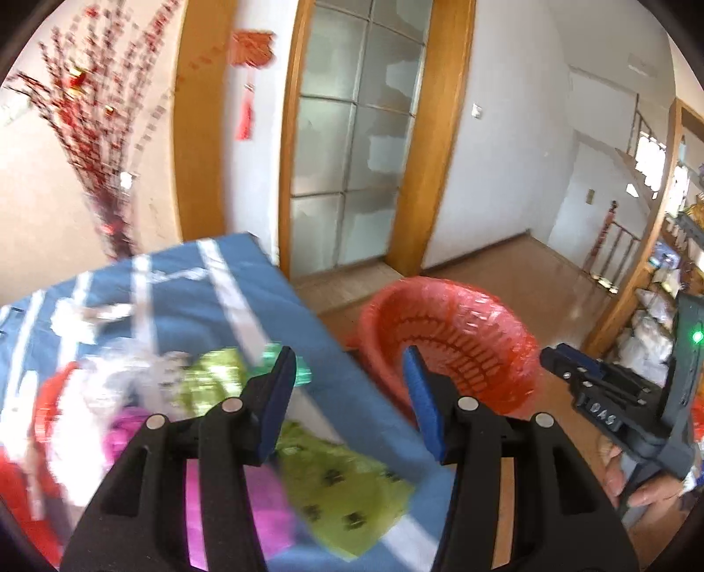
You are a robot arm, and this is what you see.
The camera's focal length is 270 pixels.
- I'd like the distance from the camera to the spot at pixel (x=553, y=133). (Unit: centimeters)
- 220.4 cm
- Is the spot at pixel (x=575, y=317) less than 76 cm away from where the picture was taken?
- nope
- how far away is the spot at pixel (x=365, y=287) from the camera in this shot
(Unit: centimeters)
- 169.9 cm
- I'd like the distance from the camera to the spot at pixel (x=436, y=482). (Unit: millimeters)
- 179 mm
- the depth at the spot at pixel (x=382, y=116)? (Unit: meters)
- 1.288 m
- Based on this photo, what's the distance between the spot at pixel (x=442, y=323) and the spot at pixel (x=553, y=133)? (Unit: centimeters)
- 350.9 cm
